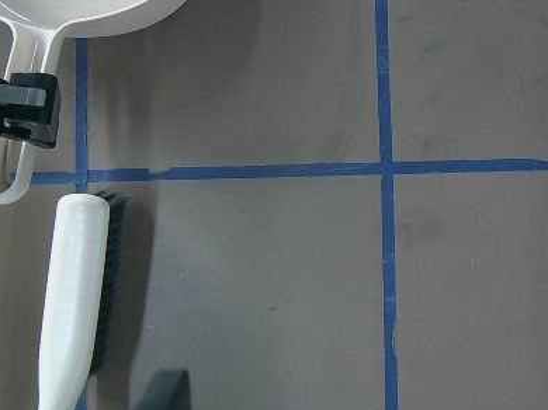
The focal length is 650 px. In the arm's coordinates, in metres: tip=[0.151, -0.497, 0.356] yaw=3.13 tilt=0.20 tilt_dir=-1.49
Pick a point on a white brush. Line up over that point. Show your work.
White brush: at (83, 215)
Going straight down, the gripper lands at: (364, 269)
Gap right in the picture ≈ -0.202 m
Gap up in the picture ≈ 0.045 m
Picture right, in the arm's axes = (cos(yaw), sin(yaw)) = (cos(3.13), sin(3.13)) = (-1.000, 0.012)
Picture up, in the arm's axes = (-sin(yaw), cos(yaw)) = (-0.012, -1.000)
Move = gap right × picture right + gap up × picture up = -0.202 × (-1.000, 0.012) + 0.045 × (-0.012, -1.000) = (0.201, -0.047) m
New position = tip + move = (0.151, -0.497) + (0.201, -0.047) = (0.352, -0.544) m
Distance to move = √(0.201² + (-0.047)²) = 0.206 m
Lined up to begin with (within 0.02 m)? 0.206 ≥ 0.02, so no
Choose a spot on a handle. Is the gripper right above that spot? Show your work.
Handle: at (35, 47)
Going straight down, the gripper lands at: (364, 269)
Gap right in the picture ≈ -0.238 m
Gap up in the picture ≈ 0.167 m
Picture right, in the arm's axes = (cos(yaw), sin(yaw)) = (cos(3.13), sin(3.13)) = (-1.000, 0.012)
Picture up, in the arm's axes = (-sin(yaw), cos(yaw)) = (-0.012, -1.000)
Move = gap right × picture right + gap up × picture up = -0.238 × (-1.000, 0.012) + 0.167 × (-0.012, -1.000) = (0.236, -0.170) m
New position = tip + move = (0.151, -0.497) + (0.236, -0.170) = (0.387, -0.667) m
Distance to move = √(0.236² + (-0.170)²) = 0.291 m
Lined up (within 0.02 m)? 0.291 ≥ 0.02, so no
